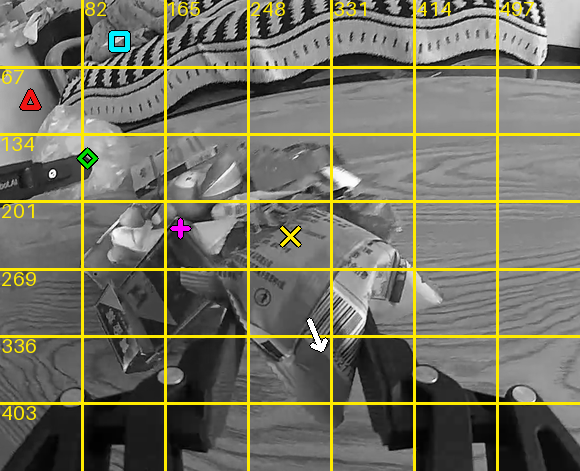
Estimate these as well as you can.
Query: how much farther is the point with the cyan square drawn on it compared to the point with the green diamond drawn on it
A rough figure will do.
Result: 77cm
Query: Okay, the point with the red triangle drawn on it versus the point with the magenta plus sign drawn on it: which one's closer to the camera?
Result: The point with the magenta plus sign drawn on it
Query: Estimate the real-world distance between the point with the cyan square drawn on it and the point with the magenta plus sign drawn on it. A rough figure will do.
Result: 119cm
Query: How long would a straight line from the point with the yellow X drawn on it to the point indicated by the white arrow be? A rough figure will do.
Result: 4cm
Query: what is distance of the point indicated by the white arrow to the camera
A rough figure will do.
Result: 10cm
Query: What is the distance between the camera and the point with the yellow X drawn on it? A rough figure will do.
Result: 12cm
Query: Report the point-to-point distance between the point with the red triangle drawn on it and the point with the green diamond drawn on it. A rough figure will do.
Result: 159cm
